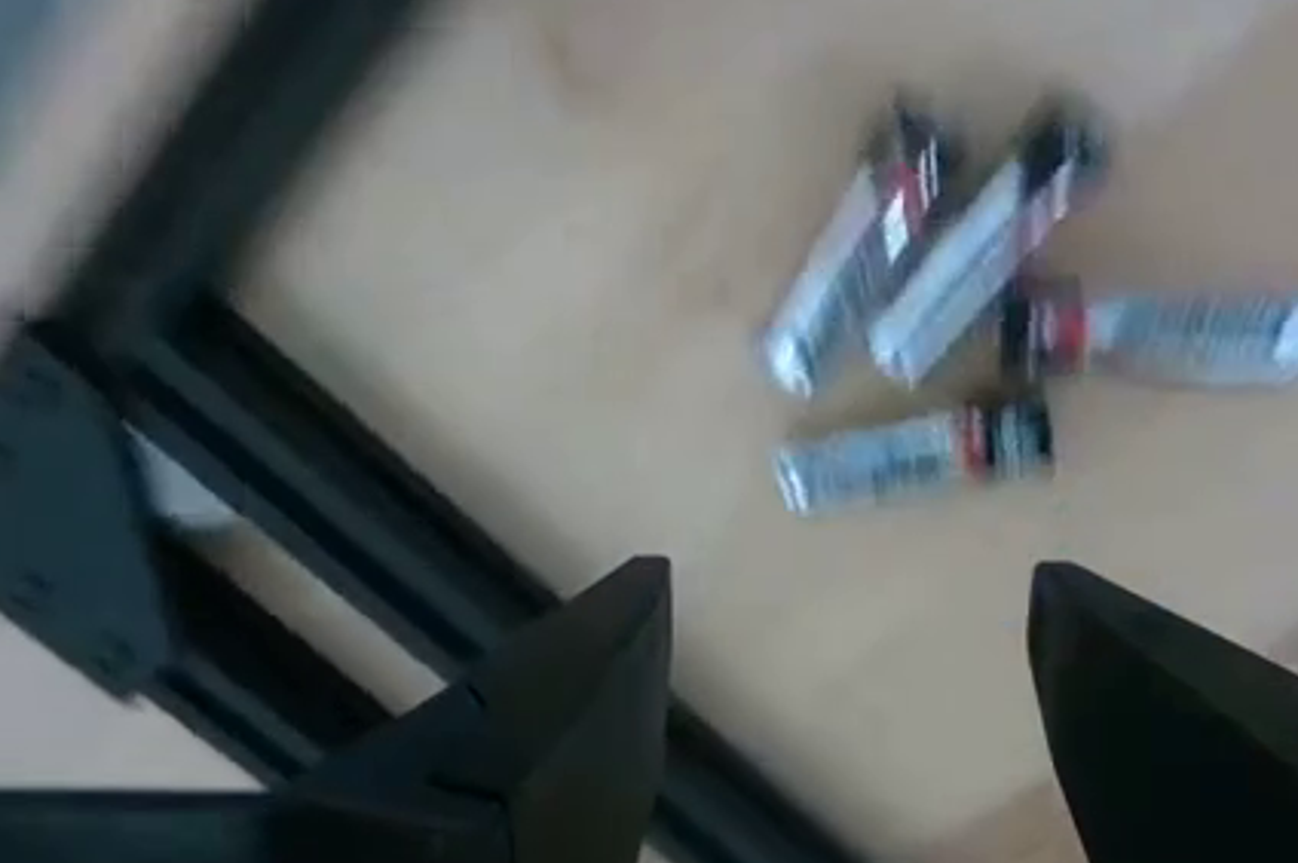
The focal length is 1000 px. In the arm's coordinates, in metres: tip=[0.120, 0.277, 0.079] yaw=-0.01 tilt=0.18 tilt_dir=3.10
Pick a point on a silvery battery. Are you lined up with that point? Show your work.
Silvery battery: pixel (870, 243)
Where the gripper would land: (903, 403)
Gap right in the image ≈ -0.006 m
Gap up in the image ≈ 0.031 m
Image right, in the arm's axes = (cos(yaw), sin(yaw)) = (cos(-0.01), sin(-0.01)) = (1.000, -0.010)
Image up, in the arm's axes = (-sin(yaw), cos(yaw)) = (0.010, 1.000)
Move = gap right × image right + gap up × image up = -0.006 × (1.000, -0.010) + 0.031 × (0.010, 1.000) = (-0.006, 0.031) m
Goal = tip + move = (0.120, 0.277) + (-0.006, 0.031) = (0.114, 0.308) m
Distance to move = √((-0.006)² + 0.031²) = 0.032 m
Lined up (within 0.02 m)? 0.032 ≥ 0.02, so no
